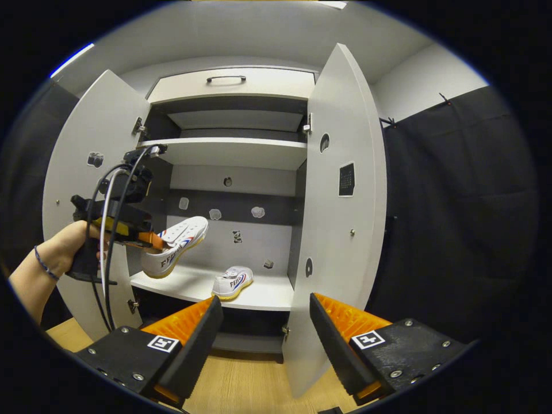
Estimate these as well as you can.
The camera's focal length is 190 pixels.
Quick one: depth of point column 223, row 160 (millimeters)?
613mm from the camera.
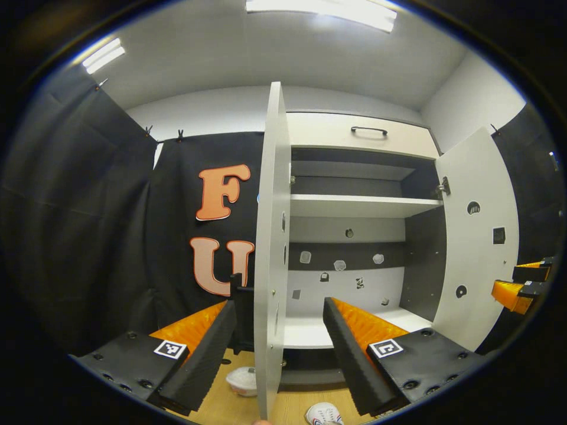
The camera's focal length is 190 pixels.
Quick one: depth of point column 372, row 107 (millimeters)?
1815mm from the camera.
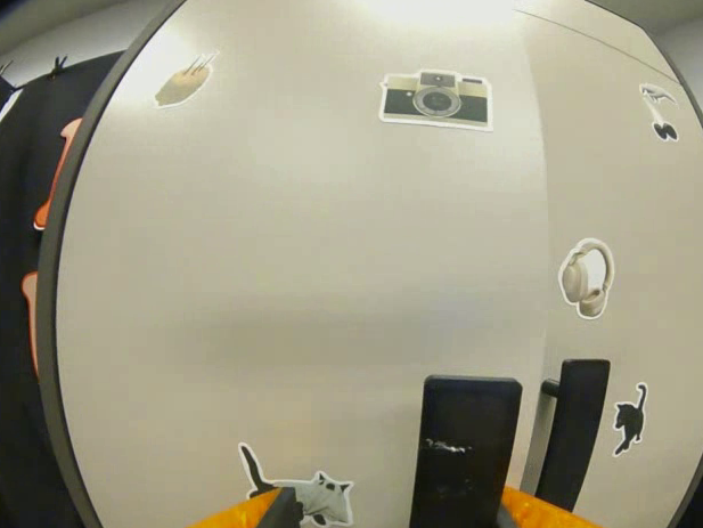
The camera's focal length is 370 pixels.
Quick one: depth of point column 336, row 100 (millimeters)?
176mm from the camera.
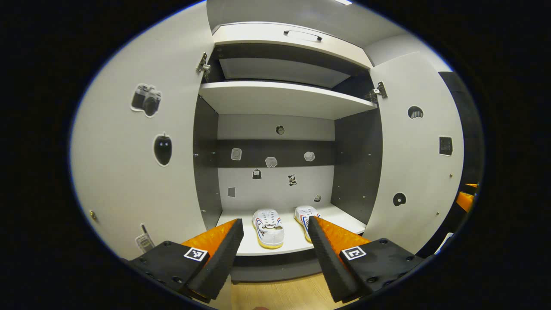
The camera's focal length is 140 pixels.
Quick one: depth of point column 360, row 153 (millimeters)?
419mm from the camera.
